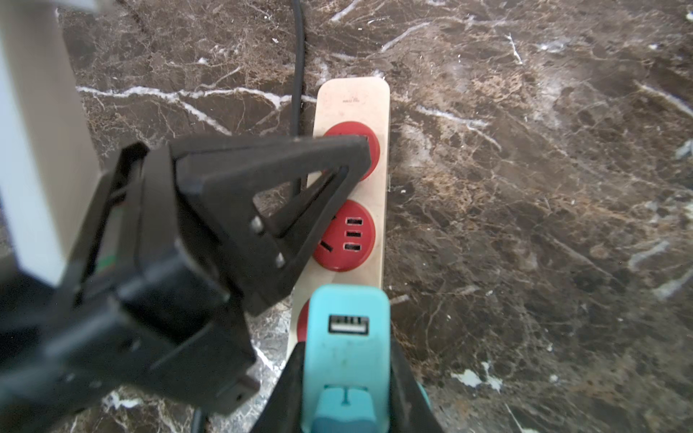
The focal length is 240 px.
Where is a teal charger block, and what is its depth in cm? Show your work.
Pixel: (347, 341)
Edge pixels: (304, 358), (389, 359)
Size in the image = √((389 - 304)² + (359 - 358)²) = 85 px
Real size ≈ 2.5 cm
Depth = focal length × real size / size in the image = 240 × 2.5 / 85 = 7.1 cm
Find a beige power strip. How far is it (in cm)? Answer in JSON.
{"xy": [352, 100], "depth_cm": 14.5}
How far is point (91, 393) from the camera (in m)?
0.076
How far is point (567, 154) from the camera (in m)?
0.147
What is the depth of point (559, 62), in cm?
16.1
